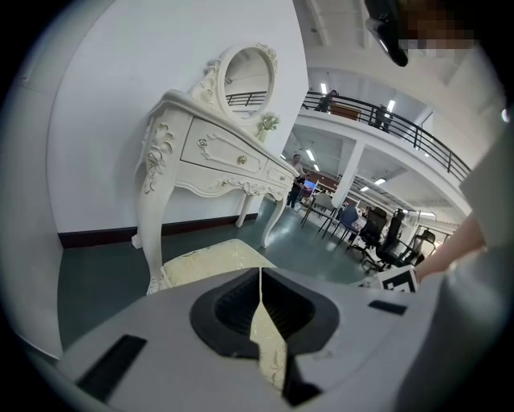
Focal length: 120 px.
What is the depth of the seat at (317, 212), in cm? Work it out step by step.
True size ≈ 51.6 cm
Endpoints: (308, 208), (332, 220)
Size in pixels = √((332 − 308)² + (220 − 208)²) = 27 px
Distance = focal length × true size / size in pixels = 120 × 51.6 / 27 = 229.3 cm
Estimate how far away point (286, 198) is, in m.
1.01
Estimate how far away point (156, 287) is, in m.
0.37
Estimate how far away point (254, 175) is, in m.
0.57
